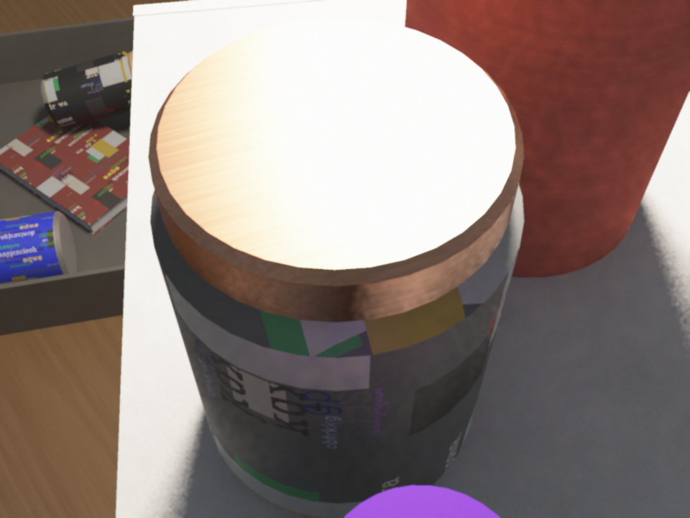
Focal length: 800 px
Q: Where along the depth axis is the point at (639, 350), counting from the camera? A rough figure will do.
A: That's 25 cm.
Q: Where along the depth axis is the book @ (72, 170), counting from the camera? A rough figure will do.
A: That's 93 cm.
Q: Where along the depth axis is the jar @ (89, 91), counting from the camera? A rough figure will do.
A: That's 92 cm.
Q: Where along the depth axis is the point at (617, 496), counting from the camera? A rough figure will do.
A: That's 22 cm.
Q: Where along the depth axis is the point at (1, 213), counting from the camera? A rough figure will do.
A: That's 91 cm.
Q: Where along the depth axis is the point at (305, 88), counting from the camera? A rough figure will do.
A: That's 16 cm.
Q: How far is the point at (424, 360) from where the picture was taken? A rough figure will do.
A: It's 15 cm away.
Q: hey which is further back, the point at (18, 98) or the point at (522, 488)
A: My answer is the point at (18, 98).
